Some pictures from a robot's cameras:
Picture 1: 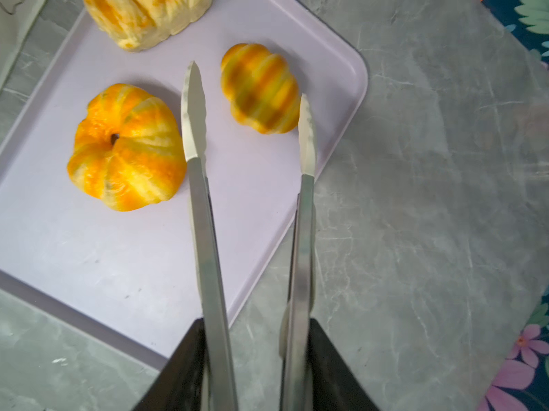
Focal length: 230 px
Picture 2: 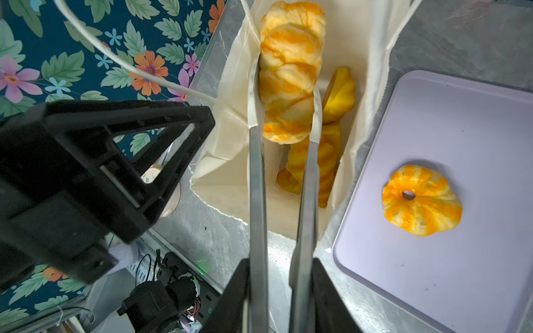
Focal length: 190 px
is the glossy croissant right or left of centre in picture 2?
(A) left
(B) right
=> B
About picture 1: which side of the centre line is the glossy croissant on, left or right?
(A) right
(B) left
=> B
